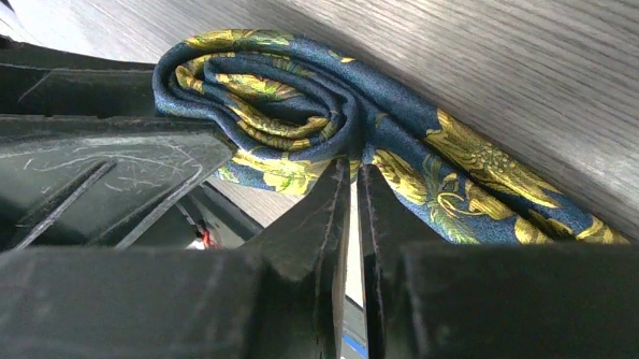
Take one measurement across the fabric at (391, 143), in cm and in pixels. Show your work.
Physical size ≈ 12.1 cm
Endpoints: (153, 79), (554, 187)
Size in pixels = √((554 − 153)² + (187 − 79)²) = 415 px
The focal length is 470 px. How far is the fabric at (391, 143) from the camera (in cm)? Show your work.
Distance from the camera = focal length × physical size / size in pixels = 470 × 12.1 / 415 = 13.7 cm
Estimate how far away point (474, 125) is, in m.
0.126
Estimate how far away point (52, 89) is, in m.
0.156
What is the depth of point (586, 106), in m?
0.100
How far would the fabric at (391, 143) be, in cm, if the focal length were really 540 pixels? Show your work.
Distance from the camera = focal length × physical size / size in pixels = 540 × 12.1 / 415 = 15.7 cm
